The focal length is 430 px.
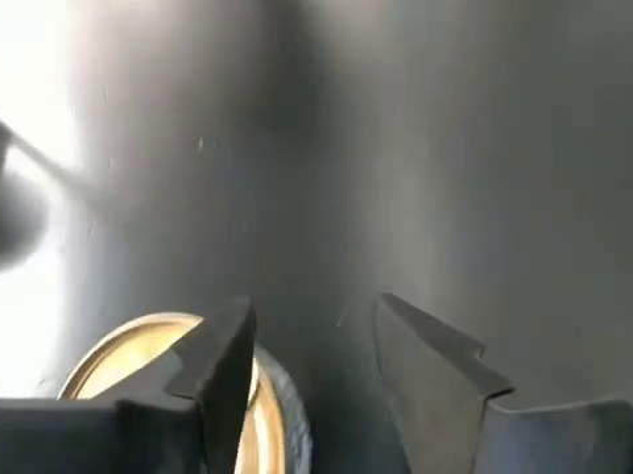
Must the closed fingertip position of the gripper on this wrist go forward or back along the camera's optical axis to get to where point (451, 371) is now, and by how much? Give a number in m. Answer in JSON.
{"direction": "back", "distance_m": 0.040}

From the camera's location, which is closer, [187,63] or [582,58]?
[582,58]

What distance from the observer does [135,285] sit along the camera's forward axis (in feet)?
0.628

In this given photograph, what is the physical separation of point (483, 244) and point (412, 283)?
29 millimetres

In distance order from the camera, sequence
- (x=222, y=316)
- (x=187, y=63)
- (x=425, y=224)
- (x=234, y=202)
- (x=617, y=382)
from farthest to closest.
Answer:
(x=187, y=63)
(x=234, y=202)
(x=425, y=224)
(x=617, y=382)
(x=222, y=316)

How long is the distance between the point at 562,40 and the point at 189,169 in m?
0.173

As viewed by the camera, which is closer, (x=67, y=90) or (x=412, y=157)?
(x=412, y=157)

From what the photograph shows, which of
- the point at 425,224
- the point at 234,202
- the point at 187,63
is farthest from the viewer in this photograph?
the point at 187,63

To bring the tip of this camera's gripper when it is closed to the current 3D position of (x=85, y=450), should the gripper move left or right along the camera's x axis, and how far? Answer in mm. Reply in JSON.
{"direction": "left", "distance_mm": 19}

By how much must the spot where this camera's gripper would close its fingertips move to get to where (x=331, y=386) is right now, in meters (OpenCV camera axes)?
(0.005, 0.034, 0.045)

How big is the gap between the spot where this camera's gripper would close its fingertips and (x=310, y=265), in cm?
6.5

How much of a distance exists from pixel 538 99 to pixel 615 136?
1.19 inches

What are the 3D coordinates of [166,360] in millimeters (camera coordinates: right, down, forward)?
(-24, 20, 67)

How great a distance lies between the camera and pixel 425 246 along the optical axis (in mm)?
166

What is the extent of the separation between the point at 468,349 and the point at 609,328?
0.094 meters

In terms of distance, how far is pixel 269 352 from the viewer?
16.5 centimetres

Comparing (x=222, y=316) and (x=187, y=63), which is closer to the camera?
(x=222, y=316)

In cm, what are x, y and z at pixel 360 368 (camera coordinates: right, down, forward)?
(1.6, 4.7, 15.5)

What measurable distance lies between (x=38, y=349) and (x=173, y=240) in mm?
84

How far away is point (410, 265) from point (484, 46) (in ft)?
0.344

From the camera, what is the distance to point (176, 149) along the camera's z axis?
0.215 meters

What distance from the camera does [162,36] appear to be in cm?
25.2

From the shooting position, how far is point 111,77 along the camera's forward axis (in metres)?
0.250

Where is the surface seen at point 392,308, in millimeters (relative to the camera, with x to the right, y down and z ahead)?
(16, 16, 96)

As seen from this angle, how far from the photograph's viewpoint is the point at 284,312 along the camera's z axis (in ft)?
0.556

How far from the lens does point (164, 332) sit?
5.83 inches

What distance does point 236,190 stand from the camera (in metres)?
0.196
